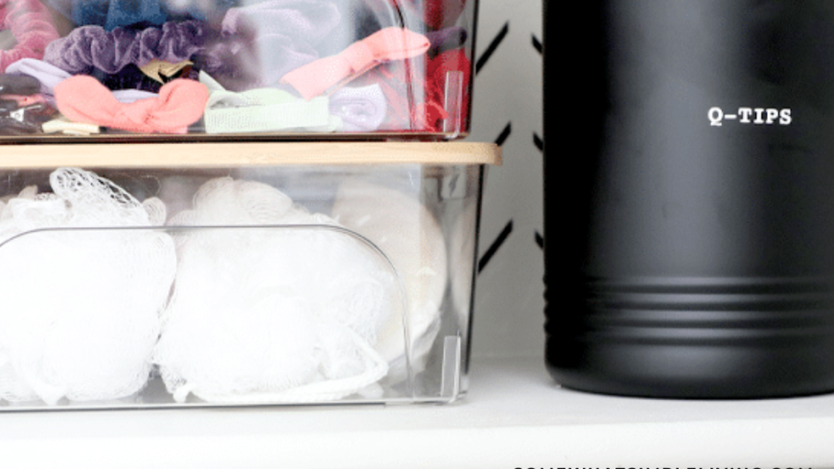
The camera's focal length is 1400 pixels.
dist the lavender scrunchie @ [129, 47] to the white loofah @ [56, 293]? Use centimetres. Digits only.
Answer: 11.7
